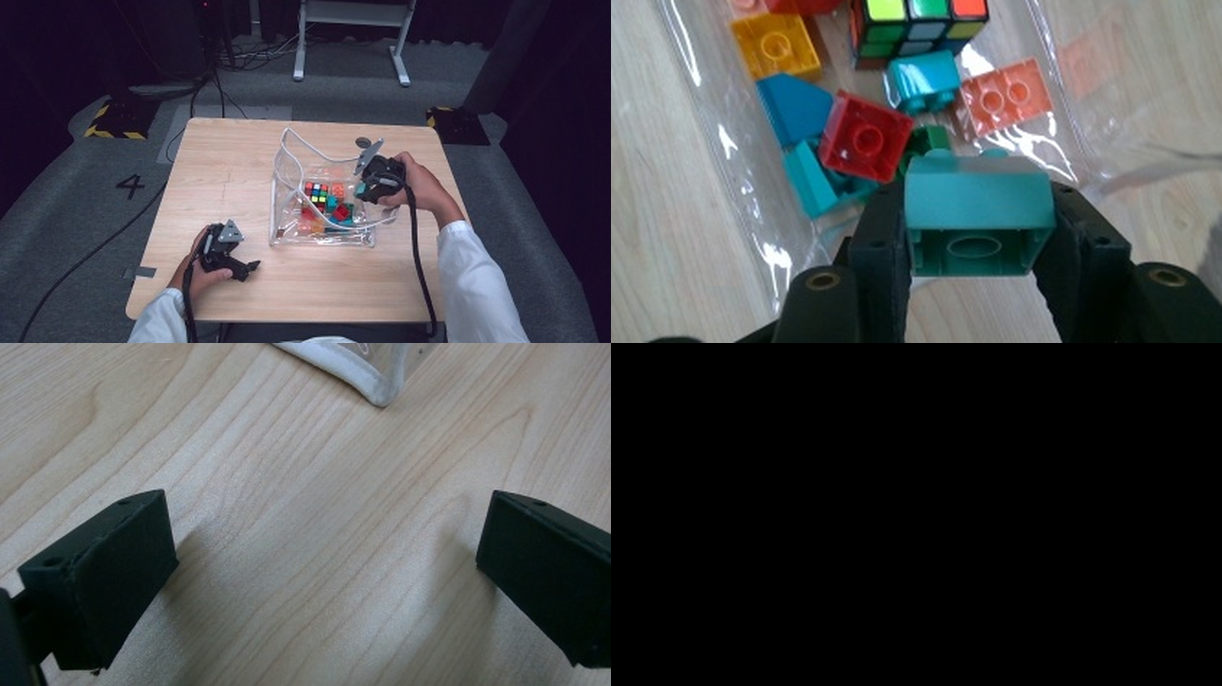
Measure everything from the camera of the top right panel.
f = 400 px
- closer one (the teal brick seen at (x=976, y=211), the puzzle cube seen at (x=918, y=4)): the teal brick
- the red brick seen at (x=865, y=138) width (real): 3 centimetres
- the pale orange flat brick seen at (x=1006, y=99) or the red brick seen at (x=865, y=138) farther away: the pale orange flat brick
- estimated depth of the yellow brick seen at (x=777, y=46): 19 centimetres
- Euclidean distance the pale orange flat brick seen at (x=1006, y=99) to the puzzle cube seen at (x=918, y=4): 7 centimetres
